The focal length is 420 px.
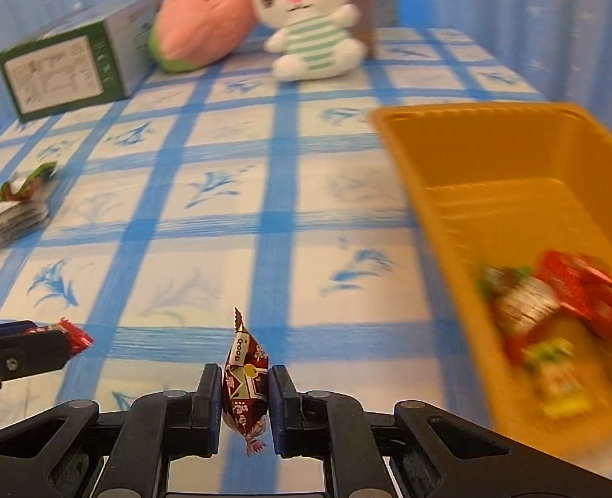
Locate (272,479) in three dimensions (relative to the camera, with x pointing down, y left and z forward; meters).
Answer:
(0.113, 0.014, 0.192)

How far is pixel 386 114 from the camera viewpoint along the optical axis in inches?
12.42

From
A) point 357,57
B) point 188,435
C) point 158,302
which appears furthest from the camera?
point 357,57

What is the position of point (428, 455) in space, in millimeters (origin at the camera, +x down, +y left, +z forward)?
(36, -23, 69)

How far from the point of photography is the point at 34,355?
0.475 ft

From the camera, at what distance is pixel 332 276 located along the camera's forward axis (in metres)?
0.289

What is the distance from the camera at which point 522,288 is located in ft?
0.739

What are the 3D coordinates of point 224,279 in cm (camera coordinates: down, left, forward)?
(2.1, 5.6, 29.3)

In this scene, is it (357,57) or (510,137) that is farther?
(357,57)

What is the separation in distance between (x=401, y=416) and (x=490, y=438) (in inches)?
0.79

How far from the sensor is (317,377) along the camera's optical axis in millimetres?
234

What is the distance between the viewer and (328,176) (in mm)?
369

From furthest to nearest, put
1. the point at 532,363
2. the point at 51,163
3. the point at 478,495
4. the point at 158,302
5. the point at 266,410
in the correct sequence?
the point at 51,163, the point at 158,302, the point at 532,363, the point at 266,410, the point at 478,495

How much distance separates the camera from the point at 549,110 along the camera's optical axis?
0.324 metres

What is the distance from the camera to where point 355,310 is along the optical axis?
0.267 metres

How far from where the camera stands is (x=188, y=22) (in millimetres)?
526

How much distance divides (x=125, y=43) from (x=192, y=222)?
1.237 feet

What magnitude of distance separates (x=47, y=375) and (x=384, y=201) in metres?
0.280

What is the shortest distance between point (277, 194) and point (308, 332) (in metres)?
0.139

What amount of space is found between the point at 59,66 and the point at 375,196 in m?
0.483

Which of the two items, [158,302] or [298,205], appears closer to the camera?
[158,302]

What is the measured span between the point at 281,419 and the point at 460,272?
0.133m

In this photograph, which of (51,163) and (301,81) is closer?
(51,163)
